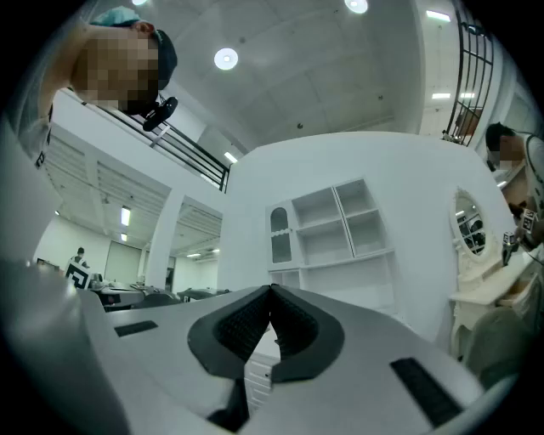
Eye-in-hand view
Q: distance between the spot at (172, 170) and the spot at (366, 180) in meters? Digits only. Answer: 2.4
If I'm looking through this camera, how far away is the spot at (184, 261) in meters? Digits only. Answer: 5.4
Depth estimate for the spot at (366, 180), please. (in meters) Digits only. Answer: 0.9
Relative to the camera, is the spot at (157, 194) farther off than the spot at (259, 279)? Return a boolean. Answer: true
